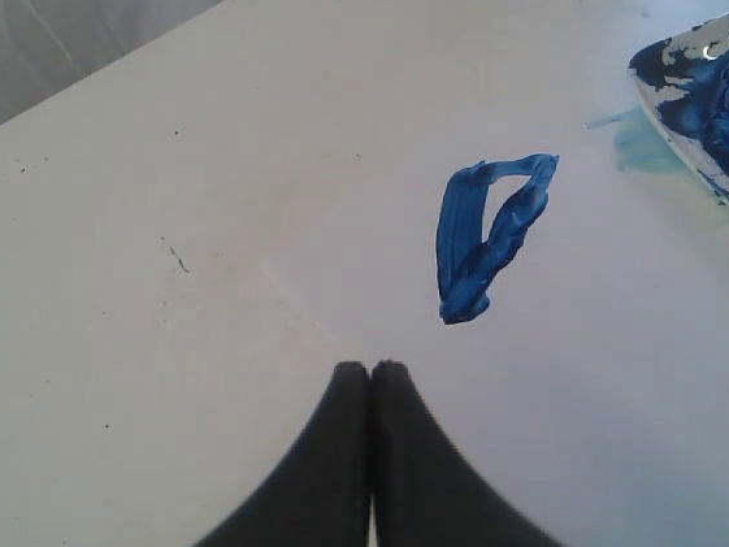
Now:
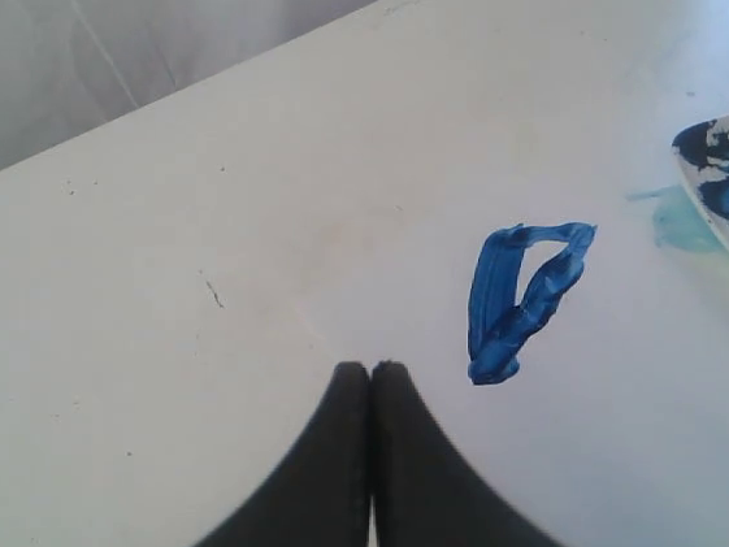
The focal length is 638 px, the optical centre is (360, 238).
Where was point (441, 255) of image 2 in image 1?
[405, 199]
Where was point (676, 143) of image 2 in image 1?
[632, 65]
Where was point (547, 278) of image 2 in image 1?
[512, 213]
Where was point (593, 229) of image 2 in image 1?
[555, 159]
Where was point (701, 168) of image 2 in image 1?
[658, 88]
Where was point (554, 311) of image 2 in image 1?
[520, 244]
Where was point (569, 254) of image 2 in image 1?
[533, 186]
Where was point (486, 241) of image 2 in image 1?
[449, 181]
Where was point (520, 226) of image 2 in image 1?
[482, 163]
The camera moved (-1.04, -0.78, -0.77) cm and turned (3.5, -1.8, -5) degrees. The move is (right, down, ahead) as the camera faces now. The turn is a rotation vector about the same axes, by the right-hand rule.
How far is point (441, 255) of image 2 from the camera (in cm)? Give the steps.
In image 1: (405, 199)
Lens distortion: small
Without the rotation = (405, 199) rotated by (-3.5, 1.8, 5) degrees = (427, 243)
Shift in x = 427 - 441 = -14 px
Pixels from centre = 427 - 360 = 67 px
Depth = (focal length * move right - pixels from centre * move ahead) / shift = (638 * (-1.04) - 67 * (-0.77)) / (-14) = (-663.52 - (-51.59)) / (-14) = -611.93 / (-14) = 43.7 cm
